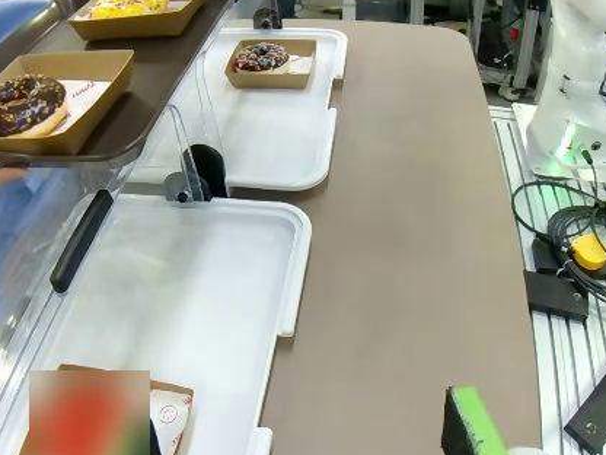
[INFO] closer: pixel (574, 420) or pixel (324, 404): pixel (324, 404)
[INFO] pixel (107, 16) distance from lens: 52.0 cm
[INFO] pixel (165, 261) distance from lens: 58.9 cm
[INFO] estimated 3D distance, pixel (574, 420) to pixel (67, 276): 60.2 cm
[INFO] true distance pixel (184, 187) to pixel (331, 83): 33.8 cm
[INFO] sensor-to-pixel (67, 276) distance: 33.4 cm
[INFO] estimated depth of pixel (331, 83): 82.1 cm
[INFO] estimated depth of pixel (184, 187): 60.4 cm
